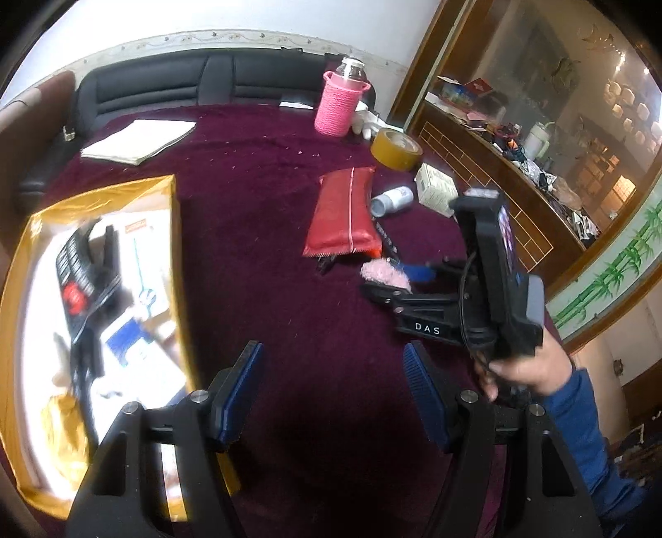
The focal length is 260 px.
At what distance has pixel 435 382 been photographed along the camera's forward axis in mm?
81

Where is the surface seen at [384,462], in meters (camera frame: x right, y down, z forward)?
(0.042, 0.147, 0.164)

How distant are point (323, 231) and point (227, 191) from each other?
0.465 feet

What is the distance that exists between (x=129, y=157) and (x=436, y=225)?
0.51 m

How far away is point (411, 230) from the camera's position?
357 millimetres

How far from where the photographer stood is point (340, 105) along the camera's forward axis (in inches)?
16.54

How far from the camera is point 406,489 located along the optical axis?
151 millimetres

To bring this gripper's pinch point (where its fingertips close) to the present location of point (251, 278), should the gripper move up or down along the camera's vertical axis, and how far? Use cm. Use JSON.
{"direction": "up", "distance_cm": 3.6}

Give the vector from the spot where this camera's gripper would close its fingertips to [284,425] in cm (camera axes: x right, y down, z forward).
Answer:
(-3.6, 7.3, 3.4)

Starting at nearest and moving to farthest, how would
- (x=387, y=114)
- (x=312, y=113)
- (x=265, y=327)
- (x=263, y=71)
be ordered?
(x=265, y=327) → (x=312, y=113) → (x=263, y=71) → (x=387, y=114)

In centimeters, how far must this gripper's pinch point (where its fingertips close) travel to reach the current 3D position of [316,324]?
9.5

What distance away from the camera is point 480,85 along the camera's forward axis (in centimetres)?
82.6

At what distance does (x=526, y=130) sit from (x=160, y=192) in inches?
55.09

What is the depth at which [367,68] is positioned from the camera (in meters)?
1.24

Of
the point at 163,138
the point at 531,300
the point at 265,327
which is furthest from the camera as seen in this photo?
the point at 163,138

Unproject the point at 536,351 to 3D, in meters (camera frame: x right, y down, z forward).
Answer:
(0.144, 0.050, 0.132)

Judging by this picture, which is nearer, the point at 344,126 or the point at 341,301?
the point at 341,301

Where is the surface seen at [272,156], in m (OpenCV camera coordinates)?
(-0.099, -0.202, 0.372)

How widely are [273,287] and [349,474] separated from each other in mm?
177

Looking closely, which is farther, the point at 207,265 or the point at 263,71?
the point at 263,71

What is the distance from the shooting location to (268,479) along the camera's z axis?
0.14m

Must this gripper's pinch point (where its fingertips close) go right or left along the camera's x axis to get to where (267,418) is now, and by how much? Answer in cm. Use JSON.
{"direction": "left", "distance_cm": 4.8}

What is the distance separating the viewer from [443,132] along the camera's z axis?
105.2 centimetres

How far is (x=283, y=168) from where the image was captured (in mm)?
358

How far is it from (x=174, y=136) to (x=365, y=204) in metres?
0.37

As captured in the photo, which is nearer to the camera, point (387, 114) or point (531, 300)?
point (531, 300)

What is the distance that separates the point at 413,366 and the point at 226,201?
11.06 inches
